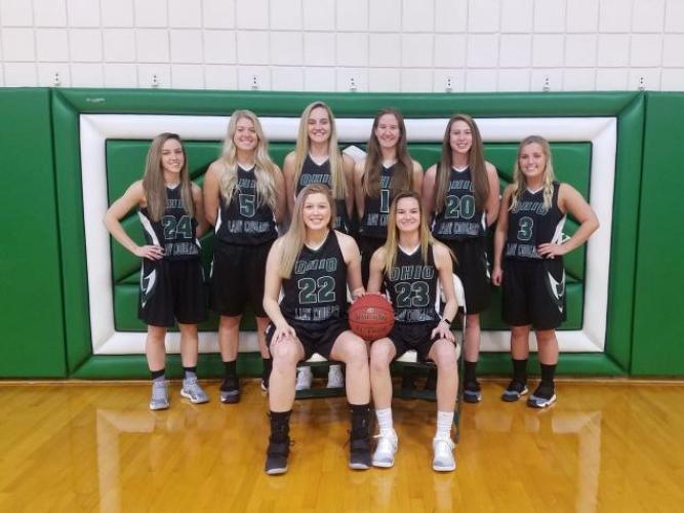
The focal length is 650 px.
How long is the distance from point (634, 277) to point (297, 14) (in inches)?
95.3

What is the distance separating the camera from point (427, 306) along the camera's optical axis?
298cm

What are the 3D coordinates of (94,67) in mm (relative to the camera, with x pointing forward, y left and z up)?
(3750, 1415, 1083)

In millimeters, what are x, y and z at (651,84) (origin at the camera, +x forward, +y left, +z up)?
(3775, -1785, 990)

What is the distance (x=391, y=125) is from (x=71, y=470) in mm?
2126

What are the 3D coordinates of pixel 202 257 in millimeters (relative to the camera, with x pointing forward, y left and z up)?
(3736, 796, -3)

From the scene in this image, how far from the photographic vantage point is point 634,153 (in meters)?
3.63

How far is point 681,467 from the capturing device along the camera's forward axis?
268cm

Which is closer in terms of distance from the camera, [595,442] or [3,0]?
[595,442]

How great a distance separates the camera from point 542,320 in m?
3.37

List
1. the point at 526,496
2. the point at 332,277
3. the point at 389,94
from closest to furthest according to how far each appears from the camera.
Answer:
the point at 526,496 < the point at 332,277 < the point at 389,94

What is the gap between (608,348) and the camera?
149 inches

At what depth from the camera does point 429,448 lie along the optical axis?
2875mm

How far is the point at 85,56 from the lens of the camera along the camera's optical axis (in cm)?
374

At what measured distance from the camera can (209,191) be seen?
342 centimetres

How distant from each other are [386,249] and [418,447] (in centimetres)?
89

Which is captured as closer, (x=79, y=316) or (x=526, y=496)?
(x=526, y=496)

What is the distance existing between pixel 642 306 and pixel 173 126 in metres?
2.83

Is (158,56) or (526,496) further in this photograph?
(158,56)

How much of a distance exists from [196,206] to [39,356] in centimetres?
133

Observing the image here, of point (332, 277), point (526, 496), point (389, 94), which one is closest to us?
point (526, 496)

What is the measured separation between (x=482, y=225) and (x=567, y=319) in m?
0.87

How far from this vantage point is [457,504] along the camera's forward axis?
2.39 metres
